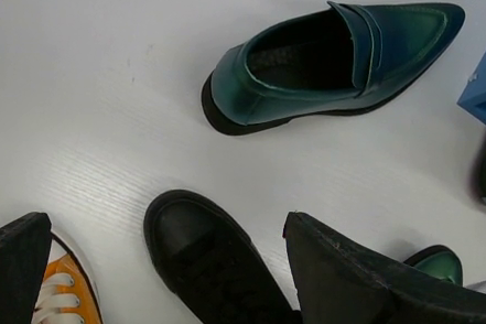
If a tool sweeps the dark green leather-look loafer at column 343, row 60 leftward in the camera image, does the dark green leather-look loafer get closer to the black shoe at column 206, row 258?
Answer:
yes
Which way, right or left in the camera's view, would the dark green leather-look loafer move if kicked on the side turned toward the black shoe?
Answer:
right
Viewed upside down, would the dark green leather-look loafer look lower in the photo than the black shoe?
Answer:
yes
